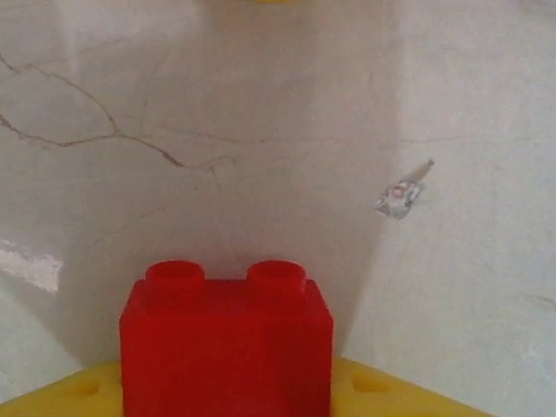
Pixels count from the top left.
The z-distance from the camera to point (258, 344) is 7 cm.
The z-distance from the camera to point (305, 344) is 7 cm.
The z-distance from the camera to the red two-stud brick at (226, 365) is 7 cm.
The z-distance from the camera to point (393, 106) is 9 cm.
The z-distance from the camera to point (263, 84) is 8 cm.
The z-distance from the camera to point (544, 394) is 10 cm.
